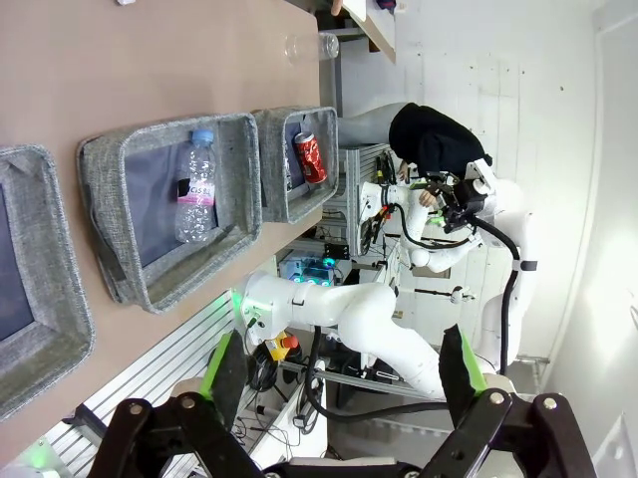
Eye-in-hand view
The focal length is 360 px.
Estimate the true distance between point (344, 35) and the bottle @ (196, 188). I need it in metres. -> It's about 2.907 metres.
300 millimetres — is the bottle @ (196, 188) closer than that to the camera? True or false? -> False
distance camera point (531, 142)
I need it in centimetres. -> Maybe 289.0 centimetres.
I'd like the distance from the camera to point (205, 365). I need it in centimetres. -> Point (205, 365) sits about 85.1 centimetres away.
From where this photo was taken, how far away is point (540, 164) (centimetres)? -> Estimated at 291.9 centimetres.
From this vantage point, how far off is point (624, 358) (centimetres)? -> Depth: 193.3 centimetres.
